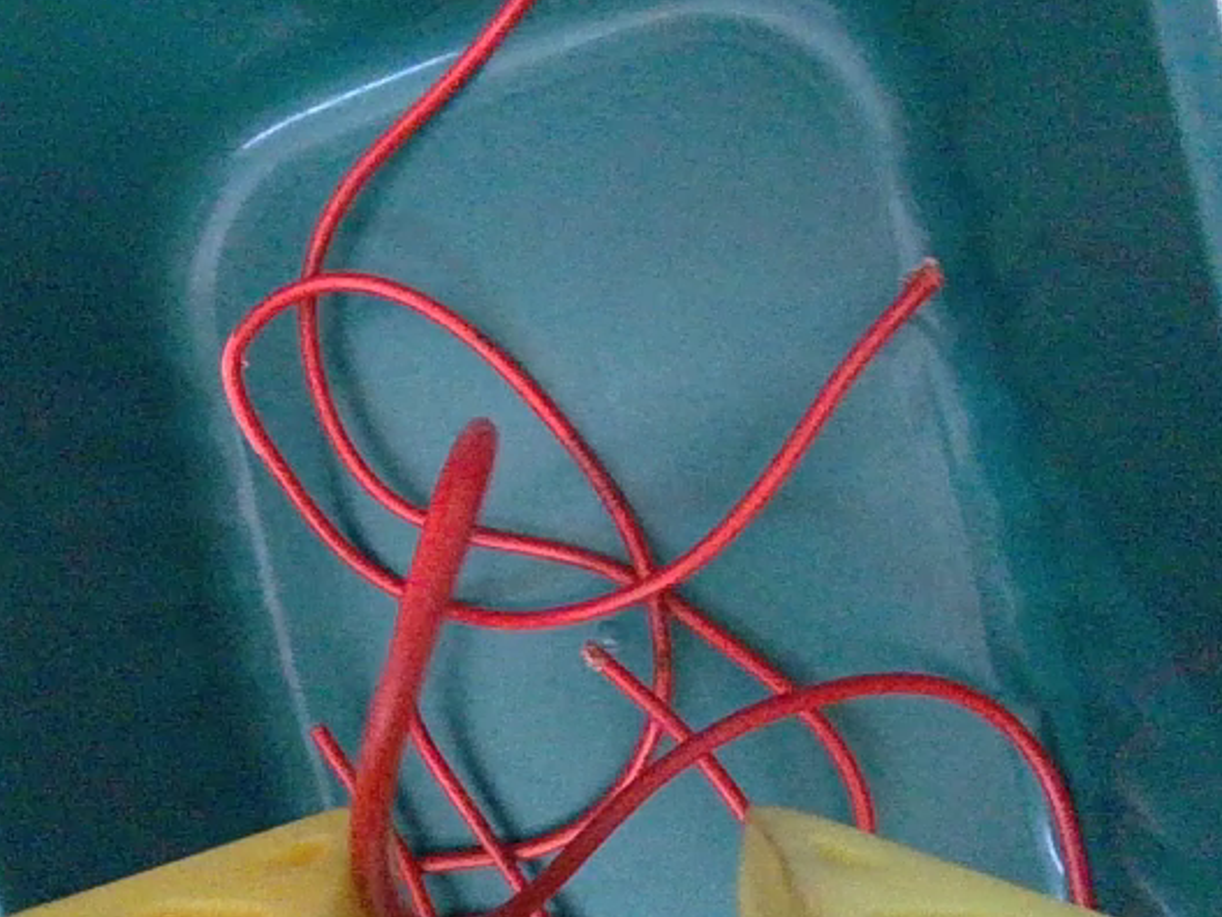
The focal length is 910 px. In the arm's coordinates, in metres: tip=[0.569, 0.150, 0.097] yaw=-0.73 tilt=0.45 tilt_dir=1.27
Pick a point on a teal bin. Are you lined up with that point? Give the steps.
Teal bin: at (28, 436)
Where the gripper would land: (643, 698)
Gap right in the picture ~ -0.093 m
Gap up in the picture ~ 0.046 m
Picture right, in the arm's axes = (cos(yaw), sin(yaw)) = (cos(-0.73), sin(-0.73)) = (0.745, -0.667)
Picture up, in the arm's axes = (-sin(yaw), cos(yaw)) = (0.667, 0.745)
Move = gap right * picture right + gap up * picture up = -0.093 * (0.745, -0.667) + 0.046 * (0.667, 0.745) = (-0.039, 0.096) m
Target = tip + move = (0.569, 0.150) + (-0.039, 0.096) = (0.530, 0.246) m
Length of the move = sqrt((-0.039)**2 + 0.096**2) = 0.104 m
Lined up (within 0.02 m)? 0.104 >= 0.02, so no
